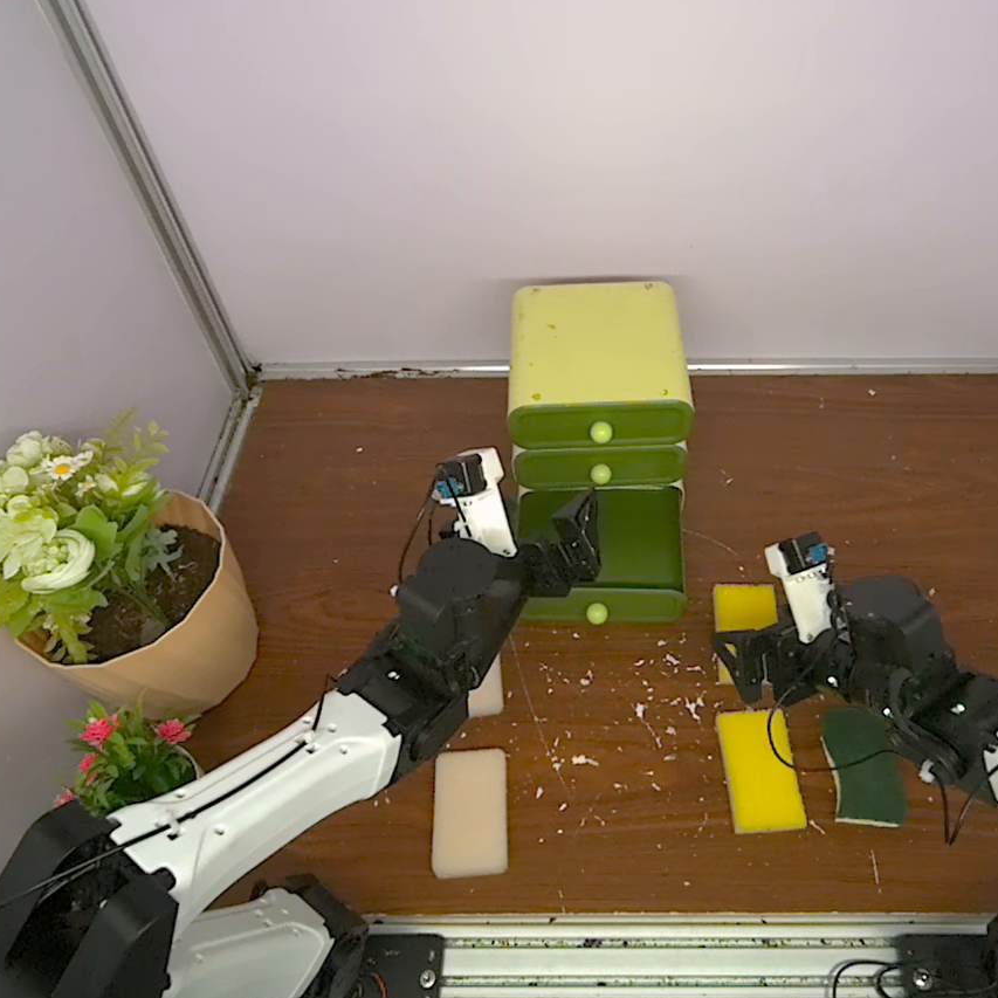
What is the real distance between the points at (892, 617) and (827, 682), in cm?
12.0
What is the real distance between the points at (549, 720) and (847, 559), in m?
0.407
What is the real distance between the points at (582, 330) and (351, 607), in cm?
42.3
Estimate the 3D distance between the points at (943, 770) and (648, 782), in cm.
34.1
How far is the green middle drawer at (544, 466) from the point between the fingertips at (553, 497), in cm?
16.9
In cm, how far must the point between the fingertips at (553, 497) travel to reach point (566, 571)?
9.8
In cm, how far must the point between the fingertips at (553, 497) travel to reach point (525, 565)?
10.4
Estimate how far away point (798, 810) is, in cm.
83.0
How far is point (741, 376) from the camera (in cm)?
126.4
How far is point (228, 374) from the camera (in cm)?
124.5
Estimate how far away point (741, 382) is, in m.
1.246
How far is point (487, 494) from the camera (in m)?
0.700
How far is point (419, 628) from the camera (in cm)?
60.5
